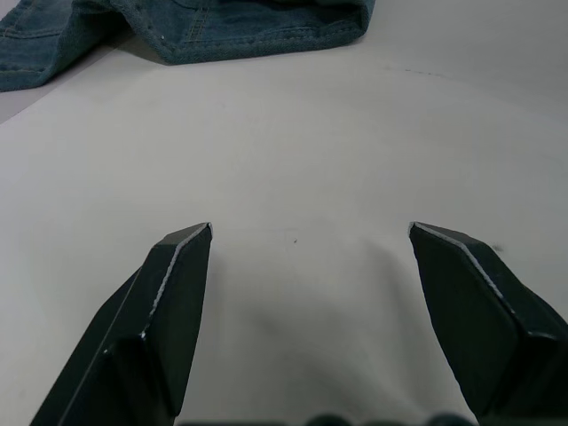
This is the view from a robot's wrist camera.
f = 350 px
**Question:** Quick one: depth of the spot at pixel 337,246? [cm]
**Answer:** 12.9 centimeters.

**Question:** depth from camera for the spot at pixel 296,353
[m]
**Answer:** 0.107 meters.

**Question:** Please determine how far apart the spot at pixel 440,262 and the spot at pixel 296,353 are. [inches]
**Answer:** 2.0 inches.

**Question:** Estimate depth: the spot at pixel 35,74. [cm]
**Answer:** 23.5 centimeters.

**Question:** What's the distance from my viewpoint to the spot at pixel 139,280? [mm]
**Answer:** 68 millimeters.

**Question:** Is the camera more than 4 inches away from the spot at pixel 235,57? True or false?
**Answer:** True.

